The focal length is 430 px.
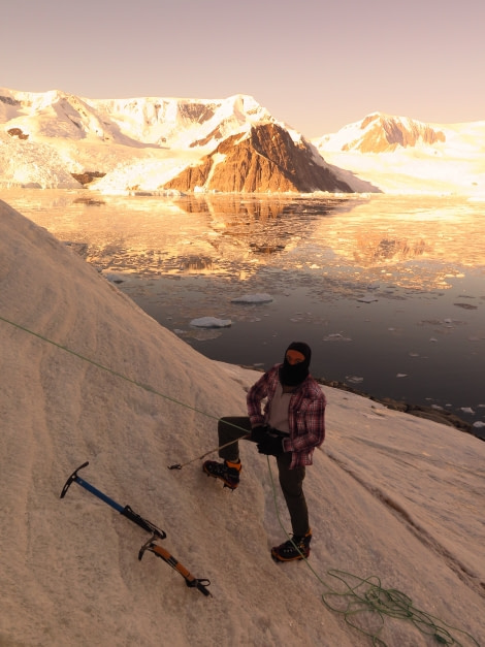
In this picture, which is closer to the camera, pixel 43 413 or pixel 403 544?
pixel 43 413

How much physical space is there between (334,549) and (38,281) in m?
3.48

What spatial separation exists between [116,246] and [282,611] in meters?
22.1

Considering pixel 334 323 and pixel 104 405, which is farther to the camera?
pixel 334 323

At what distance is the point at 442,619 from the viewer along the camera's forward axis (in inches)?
115

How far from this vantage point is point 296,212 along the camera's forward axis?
45438mm

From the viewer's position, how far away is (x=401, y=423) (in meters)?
6.75

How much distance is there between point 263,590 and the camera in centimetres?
254

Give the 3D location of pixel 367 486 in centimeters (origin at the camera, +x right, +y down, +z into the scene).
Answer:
(122, 159, 419)

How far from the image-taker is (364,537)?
328 cm

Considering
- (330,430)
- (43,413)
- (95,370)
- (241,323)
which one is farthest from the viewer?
(241,323)

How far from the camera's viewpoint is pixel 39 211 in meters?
38.1

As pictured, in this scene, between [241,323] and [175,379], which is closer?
[175,379]

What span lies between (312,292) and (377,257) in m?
7.35

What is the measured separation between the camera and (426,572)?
3240mm

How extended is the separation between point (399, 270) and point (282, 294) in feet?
20.9

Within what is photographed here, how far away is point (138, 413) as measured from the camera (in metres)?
3.29

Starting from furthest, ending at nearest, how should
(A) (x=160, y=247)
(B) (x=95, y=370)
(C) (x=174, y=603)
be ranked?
(A) (x=160, y=247) > (B) (x=95, y=370) > (C) (x=174, y=603)

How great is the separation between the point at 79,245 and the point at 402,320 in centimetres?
1681

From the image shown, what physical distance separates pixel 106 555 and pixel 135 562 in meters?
0.15

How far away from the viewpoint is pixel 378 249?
74.7ft

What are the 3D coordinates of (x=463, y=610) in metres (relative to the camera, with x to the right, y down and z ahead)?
(1.57, 2.03, 3.04)

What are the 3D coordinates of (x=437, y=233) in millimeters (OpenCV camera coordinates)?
(13042, -6019, 28797)
